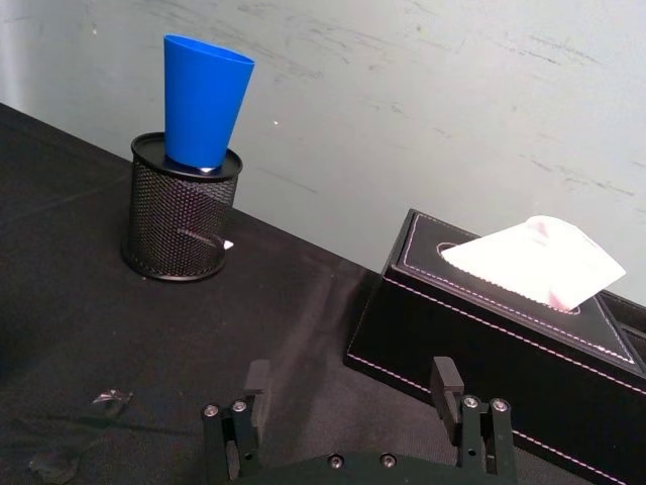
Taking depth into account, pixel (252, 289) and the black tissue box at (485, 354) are 19.5 cm apart.
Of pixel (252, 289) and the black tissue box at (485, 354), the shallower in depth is the black tissue box at (485, 354).
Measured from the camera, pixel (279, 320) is 32.9 cm away.
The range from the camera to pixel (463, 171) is 62.6 cm.
